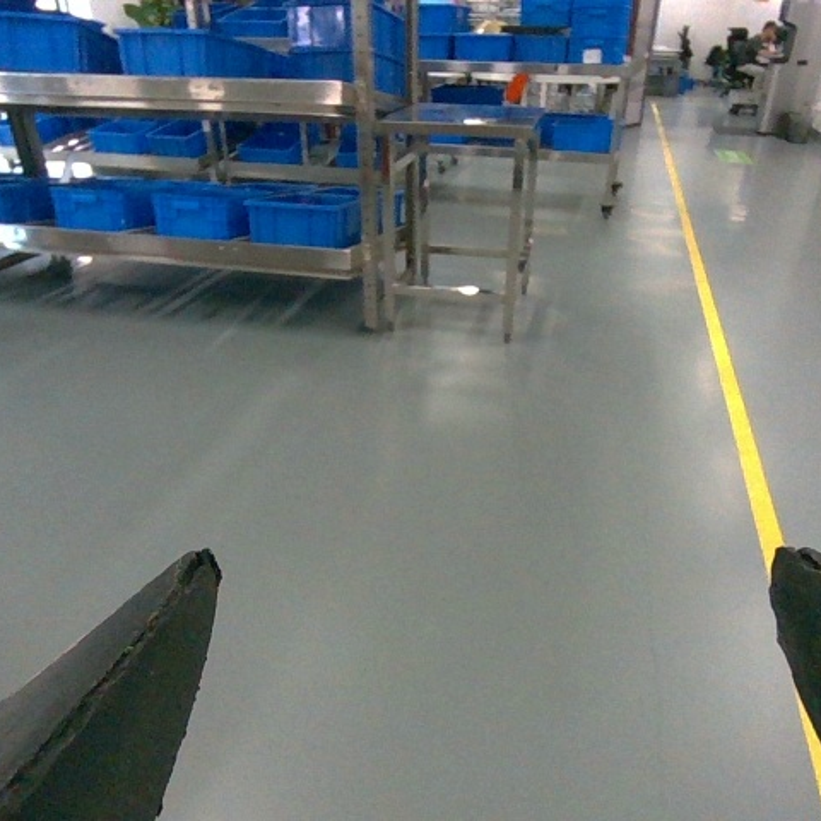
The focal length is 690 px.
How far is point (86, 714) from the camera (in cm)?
6.7
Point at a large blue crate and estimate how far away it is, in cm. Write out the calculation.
Location: (312, 221)
Opposite edges: (250, 220), (360, 220)
Apparent size = 360 - 250 = 110 px
Physical size: about 39.3 cm
Distance = focal length * physical size / apparent size = 690 * 39.3 / 110 = 246.5 cm
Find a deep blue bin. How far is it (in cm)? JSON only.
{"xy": [156, 52], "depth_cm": 228.6}
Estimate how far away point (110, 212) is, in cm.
263.6
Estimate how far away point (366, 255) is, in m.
2.545
